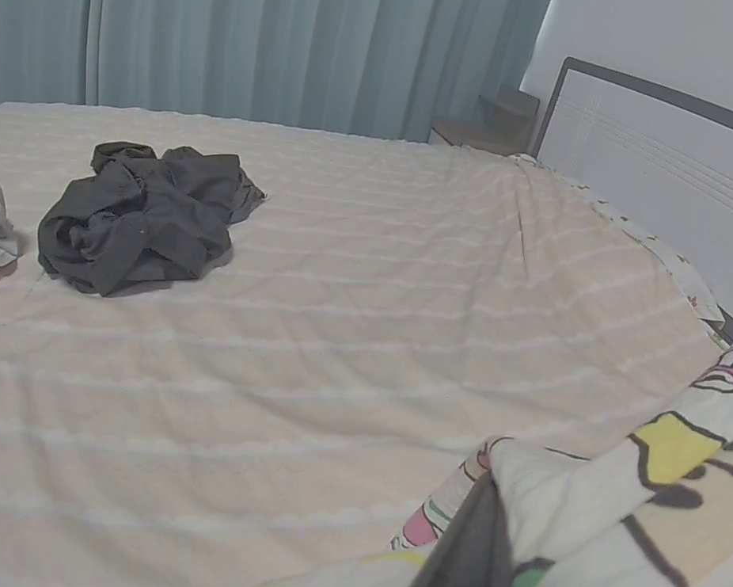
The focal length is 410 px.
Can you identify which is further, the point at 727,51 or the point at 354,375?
the point at 727,51

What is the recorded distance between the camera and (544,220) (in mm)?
793

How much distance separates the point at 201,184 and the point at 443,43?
1.28 metres

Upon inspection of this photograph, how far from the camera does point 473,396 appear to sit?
47.6 centimetres

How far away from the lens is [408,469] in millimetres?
398

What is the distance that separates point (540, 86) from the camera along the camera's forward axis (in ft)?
4.80

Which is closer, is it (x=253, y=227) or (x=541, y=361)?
(x=541, y=361)

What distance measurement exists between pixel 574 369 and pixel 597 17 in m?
1.33

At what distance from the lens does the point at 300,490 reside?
0.38 meters

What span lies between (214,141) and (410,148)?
602 mm

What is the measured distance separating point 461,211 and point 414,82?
0.93 m

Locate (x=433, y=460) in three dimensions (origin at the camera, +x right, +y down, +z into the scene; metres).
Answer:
(0.060, 0.171, 0.407)

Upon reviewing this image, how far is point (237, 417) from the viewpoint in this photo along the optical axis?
1.456 feet

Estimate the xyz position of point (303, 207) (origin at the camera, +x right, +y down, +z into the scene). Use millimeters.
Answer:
(-134, -174, 866)

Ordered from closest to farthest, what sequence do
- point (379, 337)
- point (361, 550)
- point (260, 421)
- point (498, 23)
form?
point (361, 550)
point (260, 421)
point (379, 337)
point (498, 23)

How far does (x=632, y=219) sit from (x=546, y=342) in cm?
66.7

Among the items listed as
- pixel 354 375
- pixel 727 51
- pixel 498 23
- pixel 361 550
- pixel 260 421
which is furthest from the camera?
pixel 498 23

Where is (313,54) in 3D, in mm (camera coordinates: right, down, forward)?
(-246, -868, 1432)

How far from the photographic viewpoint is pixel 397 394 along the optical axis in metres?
0.48

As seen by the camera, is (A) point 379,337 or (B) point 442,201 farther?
(B) point 442,201

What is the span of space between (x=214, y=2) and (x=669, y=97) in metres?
1.51

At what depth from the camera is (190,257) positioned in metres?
0.60

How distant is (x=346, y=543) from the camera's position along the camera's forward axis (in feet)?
1.10
